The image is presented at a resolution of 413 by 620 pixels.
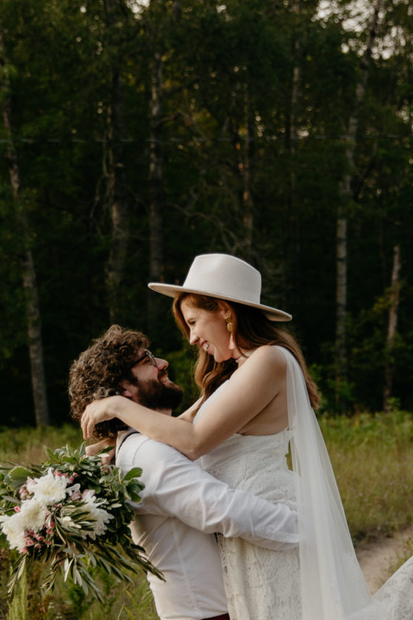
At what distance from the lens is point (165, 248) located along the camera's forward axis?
1156 inches

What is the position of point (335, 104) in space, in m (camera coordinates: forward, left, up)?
(26.73, -3.36, 5.25)

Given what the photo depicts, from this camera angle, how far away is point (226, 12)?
22.3 metres

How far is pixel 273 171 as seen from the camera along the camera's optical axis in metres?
25.1

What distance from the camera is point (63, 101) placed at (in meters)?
25.2

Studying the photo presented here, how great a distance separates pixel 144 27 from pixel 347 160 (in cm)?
582

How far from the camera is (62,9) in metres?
21.6

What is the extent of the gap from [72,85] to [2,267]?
5.72m

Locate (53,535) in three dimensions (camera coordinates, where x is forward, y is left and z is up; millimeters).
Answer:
(2964, 461, -679)

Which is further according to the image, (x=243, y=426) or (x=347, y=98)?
(x=347, y=98)

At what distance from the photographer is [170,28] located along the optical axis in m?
22.1

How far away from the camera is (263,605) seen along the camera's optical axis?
119 inches

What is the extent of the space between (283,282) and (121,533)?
2078cm

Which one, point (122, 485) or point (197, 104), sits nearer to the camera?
point (122, 485)

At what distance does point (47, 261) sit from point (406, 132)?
35.3ft

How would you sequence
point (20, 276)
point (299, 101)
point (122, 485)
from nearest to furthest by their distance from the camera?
point (122, 485) < point (20, 276) < point (299, 101)

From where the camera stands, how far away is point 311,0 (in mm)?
27236

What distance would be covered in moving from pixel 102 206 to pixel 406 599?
2557cm

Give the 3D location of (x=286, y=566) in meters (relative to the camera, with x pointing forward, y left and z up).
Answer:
(3.05, -0.25, -0.80)

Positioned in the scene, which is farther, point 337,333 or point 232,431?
point 337,333

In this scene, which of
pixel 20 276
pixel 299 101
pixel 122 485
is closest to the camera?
pixel 122 485

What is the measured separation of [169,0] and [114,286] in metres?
6.21

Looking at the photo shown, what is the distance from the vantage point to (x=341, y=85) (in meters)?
25.9
